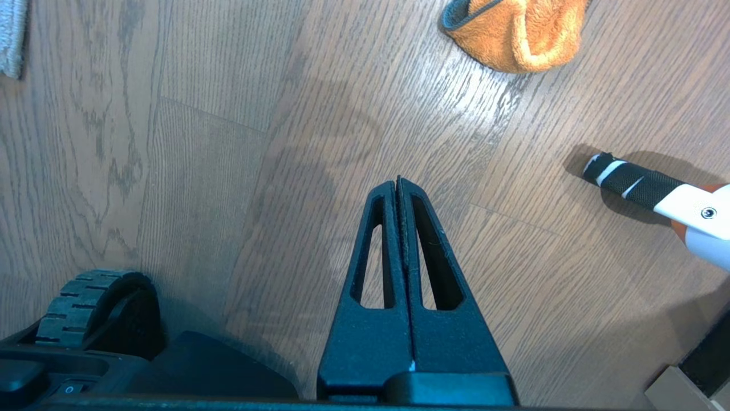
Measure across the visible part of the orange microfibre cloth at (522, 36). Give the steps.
True span ≈ 11.5 cm
Edges: (451, 36), (579, 36)
Apparent span = 579 − 451 = 128 px
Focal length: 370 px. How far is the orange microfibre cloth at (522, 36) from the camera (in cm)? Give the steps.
Distance from the camera = focal length × true span ÷ apparent span = 370 × 11.5 ÷ 128 = 33.2 cm
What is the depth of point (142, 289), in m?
0.475
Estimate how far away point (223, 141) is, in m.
0.427
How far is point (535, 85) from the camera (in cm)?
38.9
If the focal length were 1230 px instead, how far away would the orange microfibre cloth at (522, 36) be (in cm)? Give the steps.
Distance from the camera = focal length × true span ÷ apparent span = 1230 × 11.5 ÷ 128 = 110.5 cm
